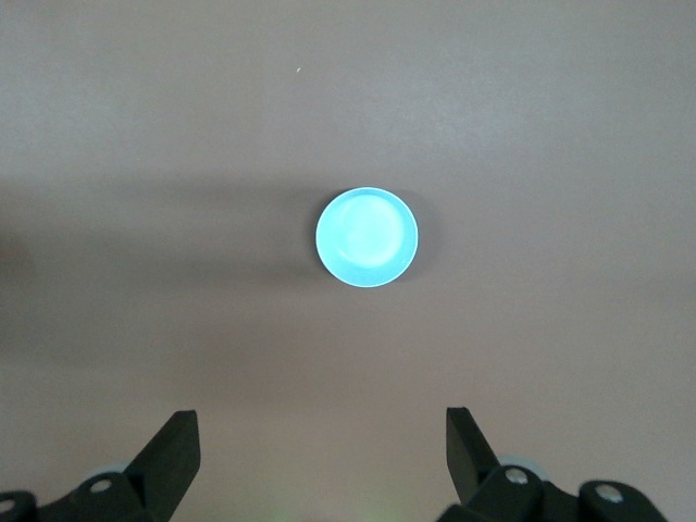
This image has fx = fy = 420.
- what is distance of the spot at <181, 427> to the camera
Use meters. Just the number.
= 0.135
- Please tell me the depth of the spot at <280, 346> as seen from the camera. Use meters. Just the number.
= 0.583
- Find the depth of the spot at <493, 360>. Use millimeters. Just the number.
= 575
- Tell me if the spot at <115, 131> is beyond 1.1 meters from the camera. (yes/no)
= no
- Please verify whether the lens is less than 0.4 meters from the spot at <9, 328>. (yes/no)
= no
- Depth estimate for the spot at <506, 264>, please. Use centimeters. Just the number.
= 53.9
